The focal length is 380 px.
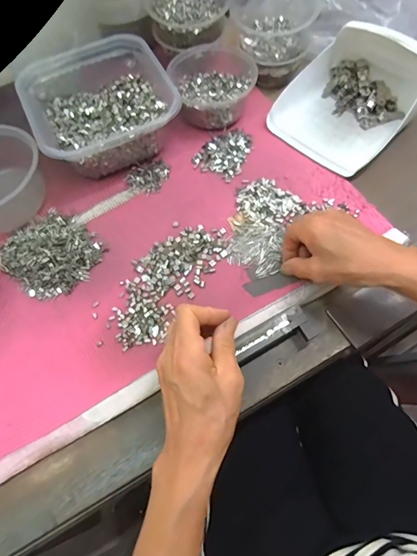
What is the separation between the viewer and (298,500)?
468 millimetres

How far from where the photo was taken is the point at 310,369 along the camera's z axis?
383mm

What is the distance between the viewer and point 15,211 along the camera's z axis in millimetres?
446

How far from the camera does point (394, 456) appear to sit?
51.0 centimetres

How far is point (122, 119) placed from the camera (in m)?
0.501

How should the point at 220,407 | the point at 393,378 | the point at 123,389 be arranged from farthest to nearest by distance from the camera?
the point at 393,378 → the point at 123,389 → the point at 220,407

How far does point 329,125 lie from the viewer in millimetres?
514

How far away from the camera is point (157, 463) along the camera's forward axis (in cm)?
28.7

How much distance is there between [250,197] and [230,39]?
243mm

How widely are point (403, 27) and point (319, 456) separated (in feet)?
2.105

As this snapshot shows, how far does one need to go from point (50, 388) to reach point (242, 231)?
268 mm

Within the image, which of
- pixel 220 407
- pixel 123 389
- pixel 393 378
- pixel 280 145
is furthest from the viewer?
pixel 393 378

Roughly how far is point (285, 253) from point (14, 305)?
308mm

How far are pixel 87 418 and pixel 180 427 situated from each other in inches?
5.11

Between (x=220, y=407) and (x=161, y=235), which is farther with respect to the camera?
(x=161, y=235)

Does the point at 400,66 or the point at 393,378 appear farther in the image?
the point at 393,378

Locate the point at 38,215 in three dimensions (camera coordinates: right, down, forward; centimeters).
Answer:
(-20.9, -7.7, 46.1)

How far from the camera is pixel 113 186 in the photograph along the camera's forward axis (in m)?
0.482

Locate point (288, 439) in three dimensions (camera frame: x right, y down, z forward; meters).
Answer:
(0.113, 0.228, 0.531)

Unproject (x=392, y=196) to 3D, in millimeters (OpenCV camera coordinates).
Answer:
(226, -100, 463)

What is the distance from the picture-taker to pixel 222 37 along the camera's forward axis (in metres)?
0.524

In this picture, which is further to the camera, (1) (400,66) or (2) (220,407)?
(1) (400,66)

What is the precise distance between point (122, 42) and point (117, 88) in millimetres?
60
